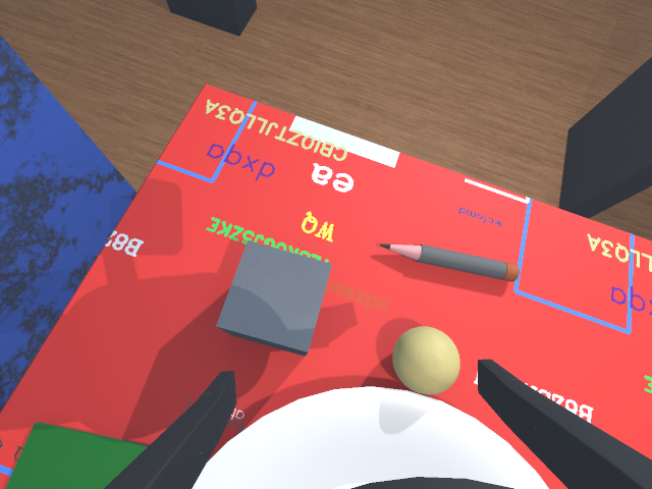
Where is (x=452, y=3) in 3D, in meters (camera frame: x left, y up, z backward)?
(-0.631, 1.198, -1.762)

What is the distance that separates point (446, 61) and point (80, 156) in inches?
62.64

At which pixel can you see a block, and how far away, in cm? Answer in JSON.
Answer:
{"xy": [275, 297], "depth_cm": 20.6}

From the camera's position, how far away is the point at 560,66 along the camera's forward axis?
5.514 ft

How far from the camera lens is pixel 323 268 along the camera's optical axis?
215 mm

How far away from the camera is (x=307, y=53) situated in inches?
61.69

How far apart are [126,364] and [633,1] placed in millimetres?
2794

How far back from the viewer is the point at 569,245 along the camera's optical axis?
297mm

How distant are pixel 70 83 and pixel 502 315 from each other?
175.7cm

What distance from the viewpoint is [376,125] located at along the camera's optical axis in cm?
146.8

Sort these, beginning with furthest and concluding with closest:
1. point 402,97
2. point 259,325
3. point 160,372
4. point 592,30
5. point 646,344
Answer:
point 592,30, point 402,97, point 646,344, point 160,372, point 259,325

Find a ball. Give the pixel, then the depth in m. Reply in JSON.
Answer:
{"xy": [426, 360], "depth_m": 0.214}

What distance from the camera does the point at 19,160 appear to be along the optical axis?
45.1 cm

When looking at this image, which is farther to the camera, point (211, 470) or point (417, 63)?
point (417, 63)

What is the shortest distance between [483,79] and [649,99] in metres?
0.640

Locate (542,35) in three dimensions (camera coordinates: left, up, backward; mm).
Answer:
(-1065, 1030, -1743)

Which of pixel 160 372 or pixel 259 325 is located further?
pixel 160 372

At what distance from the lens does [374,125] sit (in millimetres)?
1467

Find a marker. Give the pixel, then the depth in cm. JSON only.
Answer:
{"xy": [457, 261], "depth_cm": 26.8}

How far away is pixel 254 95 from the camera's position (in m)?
1.465
